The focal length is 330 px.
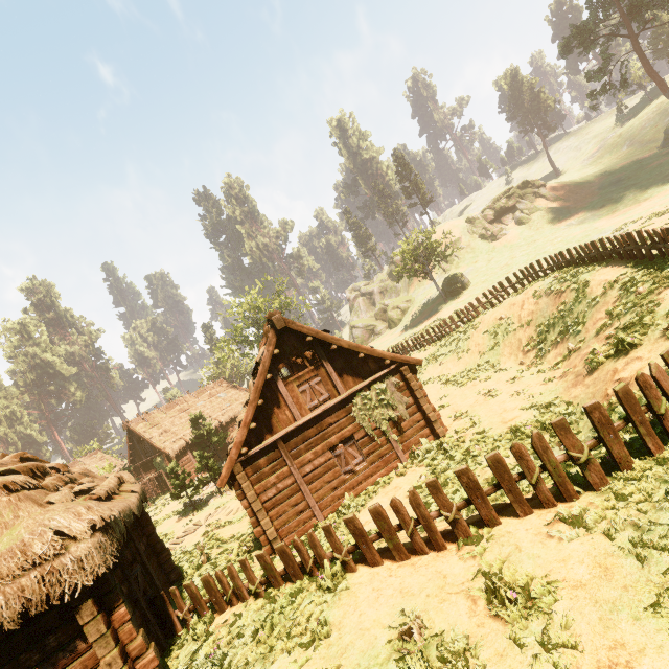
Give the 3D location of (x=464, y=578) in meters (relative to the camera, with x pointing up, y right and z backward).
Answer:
(-3.97, 2.12, -5.44)

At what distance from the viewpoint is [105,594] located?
22.7 ft

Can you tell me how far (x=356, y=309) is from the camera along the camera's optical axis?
71.9 m

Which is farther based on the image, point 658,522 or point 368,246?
point 368,246

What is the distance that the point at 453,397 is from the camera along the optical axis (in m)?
18.3

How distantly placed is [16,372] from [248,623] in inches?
4082

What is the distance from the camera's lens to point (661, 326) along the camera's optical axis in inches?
378

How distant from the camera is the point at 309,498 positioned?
12.6m

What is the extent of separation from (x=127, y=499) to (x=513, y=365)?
18217mm

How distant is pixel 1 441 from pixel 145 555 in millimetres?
83482

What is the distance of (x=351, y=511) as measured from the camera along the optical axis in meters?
12.2

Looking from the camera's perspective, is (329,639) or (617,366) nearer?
(329,639)

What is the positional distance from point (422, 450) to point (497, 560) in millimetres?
8272

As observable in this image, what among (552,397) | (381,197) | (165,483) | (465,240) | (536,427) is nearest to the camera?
(536,427)

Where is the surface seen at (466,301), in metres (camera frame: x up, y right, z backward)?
(3.82, 15.34, -38.81)

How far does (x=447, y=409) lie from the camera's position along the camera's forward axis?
55.8 feet

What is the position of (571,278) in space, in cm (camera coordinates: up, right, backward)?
(284, 1201, -1697)

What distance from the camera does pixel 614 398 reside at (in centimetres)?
899

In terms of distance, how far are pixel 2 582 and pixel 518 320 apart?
2213 centimetres

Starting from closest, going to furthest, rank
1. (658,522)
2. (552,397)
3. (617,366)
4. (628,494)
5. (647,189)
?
(658,522), (628,494), (617,366), (552,397), (647,189)

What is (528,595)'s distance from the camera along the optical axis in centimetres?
455

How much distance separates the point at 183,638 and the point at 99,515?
413 centimetres

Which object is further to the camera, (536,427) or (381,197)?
(381,197)
